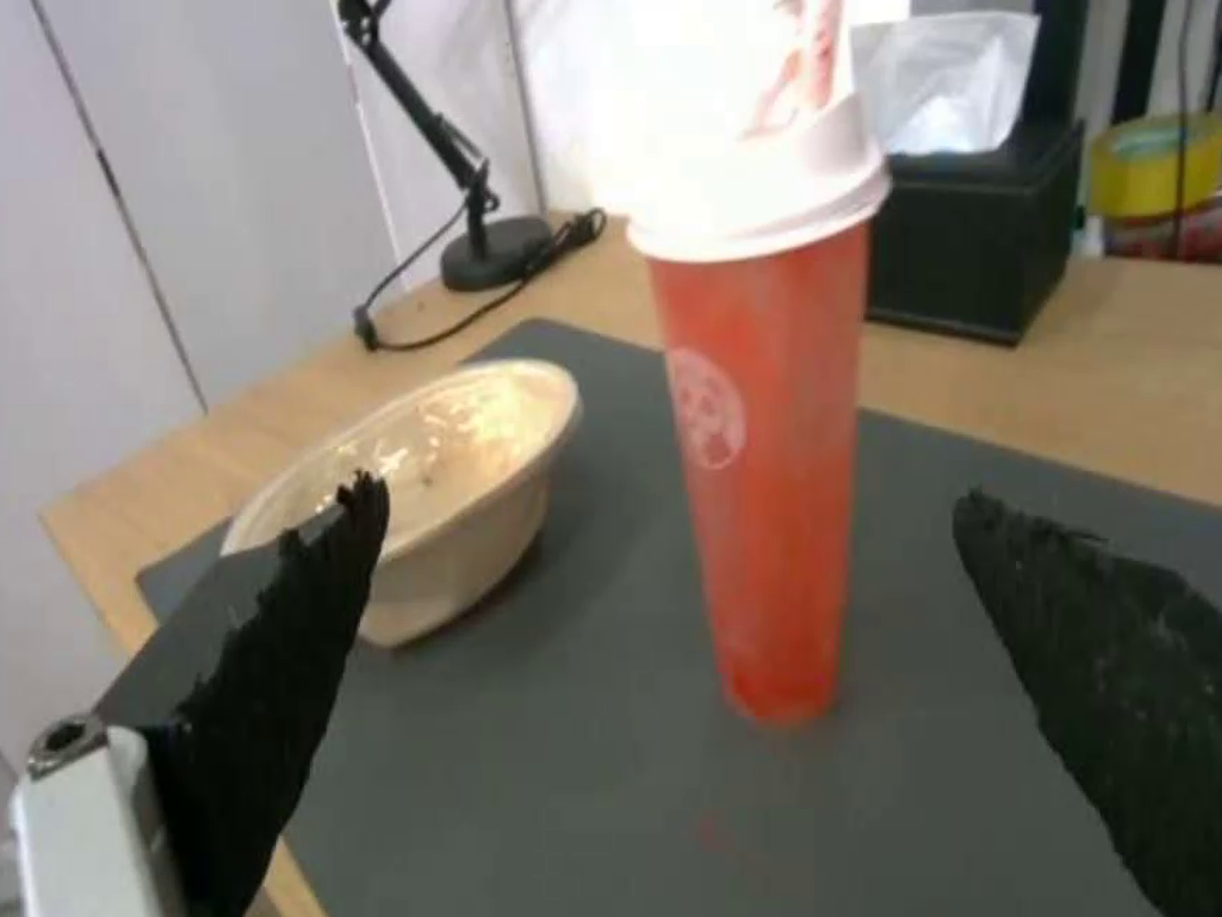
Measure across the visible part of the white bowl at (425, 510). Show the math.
Physical span ≈ 13.5 cm
Endpoints: (367, 417), (479, 597)
Span in the image = √((479 − 367)² + (597 − 417)²) = 212 px
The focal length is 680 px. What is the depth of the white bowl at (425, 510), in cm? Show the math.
Distance = focal length × physical span ÷ span in the image = 680 × 13.5 ÷ 212 = 43.3 cm
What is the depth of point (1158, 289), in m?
0.542
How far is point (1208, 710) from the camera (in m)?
0.074
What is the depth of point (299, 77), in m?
1.080
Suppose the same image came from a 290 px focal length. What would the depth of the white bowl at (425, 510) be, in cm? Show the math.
Distance = focal length × physical span ÷ span in the image = 290 × 13.5 ÷ 212 = 18.5 cm
